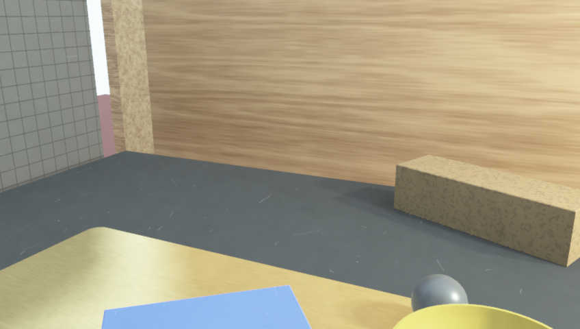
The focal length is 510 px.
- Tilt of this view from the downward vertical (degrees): 74
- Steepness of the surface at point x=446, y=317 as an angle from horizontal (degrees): 72
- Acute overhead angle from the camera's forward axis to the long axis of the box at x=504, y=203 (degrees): 41
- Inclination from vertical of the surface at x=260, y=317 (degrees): 90
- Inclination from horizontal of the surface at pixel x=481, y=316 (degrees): 73
